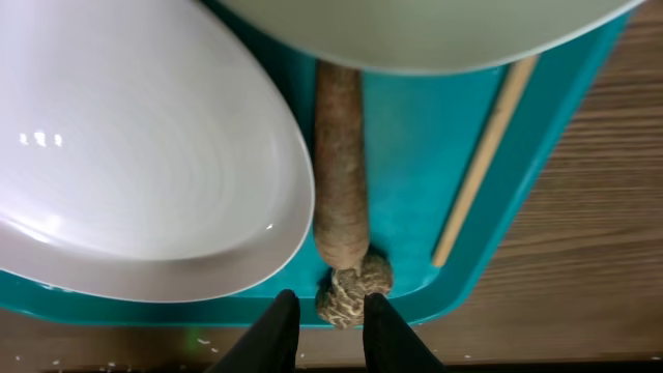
Question: I need the plate at pixel x=157, y=175 at the wooden stick at pixel x=521, y=68. Do I move it left or right in the picture?
Answer: Right

Question: Image-space vertical direction needed to move the plate at pixel x=157, y=175 onto the wooden stick at pixel x=521, y=68: up or down?
Answer: Up

